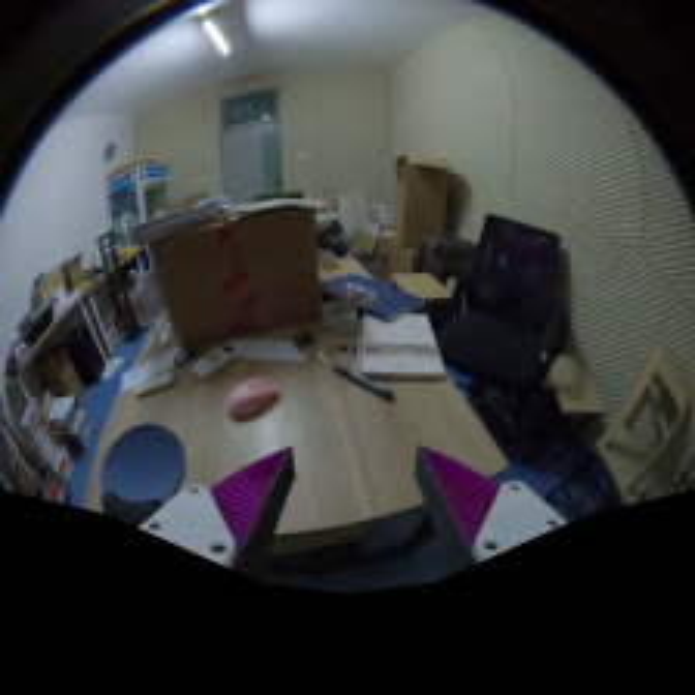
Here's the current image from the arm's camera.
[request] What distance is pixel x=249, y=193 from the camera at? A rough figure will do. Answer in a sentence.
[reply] The depth of pixel x=249, y=193 is 3.2m.
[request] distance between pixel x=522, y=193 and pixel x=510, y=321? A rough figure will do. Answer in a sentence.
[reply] The segment joining pixel x=522, y=193 and pixel x=510, y=321 has a length of 0.9m.
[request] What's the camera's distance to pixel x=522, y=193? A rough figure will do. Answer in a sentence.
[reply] The depth at pixel x=522, y=193 is 1.2m.
